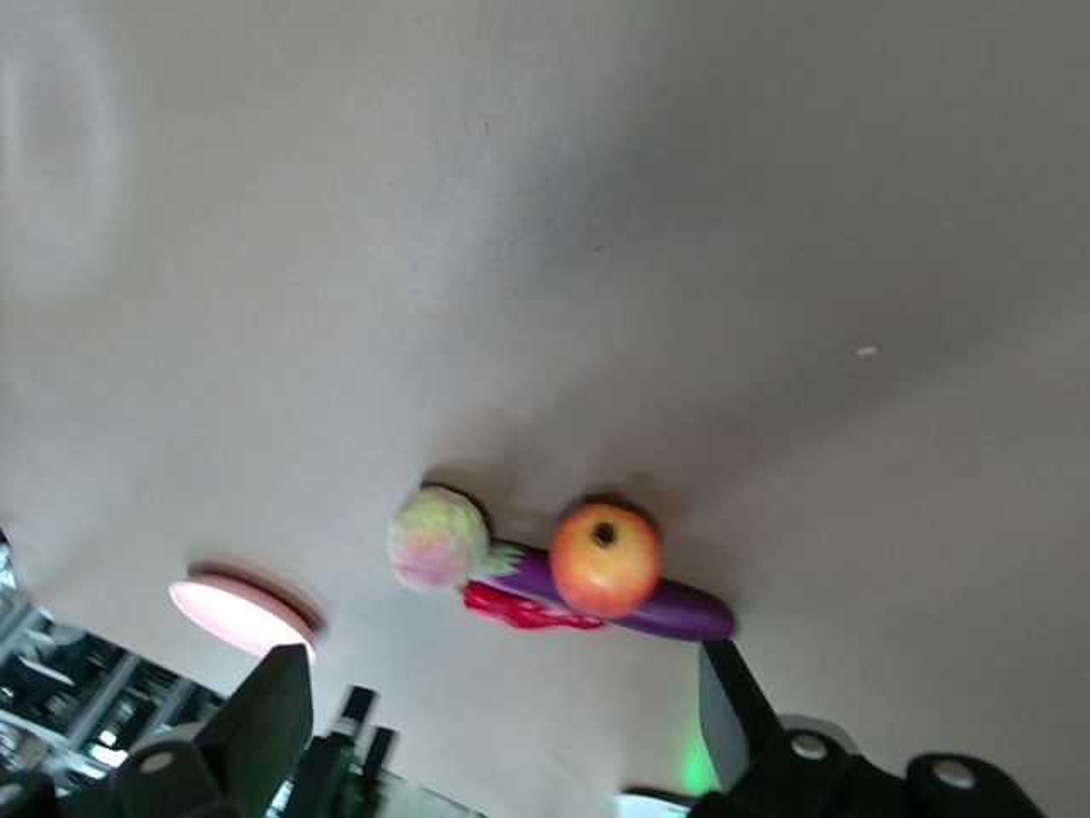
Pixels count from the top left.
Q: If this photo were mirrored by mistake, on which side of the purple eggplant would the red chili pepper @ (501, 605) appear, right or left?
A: right
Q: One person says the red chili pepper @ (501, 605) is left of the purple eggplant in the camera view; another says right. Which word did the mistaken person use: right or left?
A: right
